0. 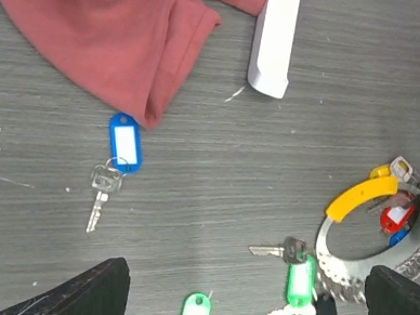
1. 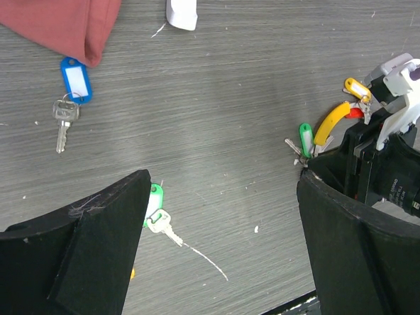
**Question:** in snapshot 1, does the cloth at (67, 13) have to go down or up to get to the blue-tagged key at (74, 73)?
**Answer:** down

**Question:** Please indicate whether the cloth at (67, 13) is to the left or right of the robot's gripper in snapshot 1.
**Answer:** left

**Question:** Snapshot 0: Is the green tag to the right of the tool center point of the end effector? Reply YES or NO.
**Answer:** NO

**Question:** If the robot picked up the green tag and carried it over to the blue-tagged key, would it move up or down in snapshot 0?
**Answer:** up

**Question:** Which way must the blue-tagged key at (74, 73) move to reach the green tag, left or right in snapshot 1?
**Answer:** right

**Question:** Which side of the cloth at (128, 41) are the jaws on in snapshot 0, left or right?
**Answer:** right

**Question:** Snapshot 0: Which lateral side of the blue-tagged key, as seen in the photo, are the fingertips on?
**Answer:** right

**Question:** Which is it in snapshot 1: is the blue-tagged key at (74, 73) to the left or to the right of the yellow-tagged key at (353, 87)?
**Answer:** left

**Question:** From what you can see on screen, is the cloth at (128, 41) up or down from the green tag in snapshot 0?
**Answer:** up

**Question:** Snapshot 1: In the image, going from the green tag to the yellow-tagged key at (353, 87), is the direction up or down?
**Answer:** up

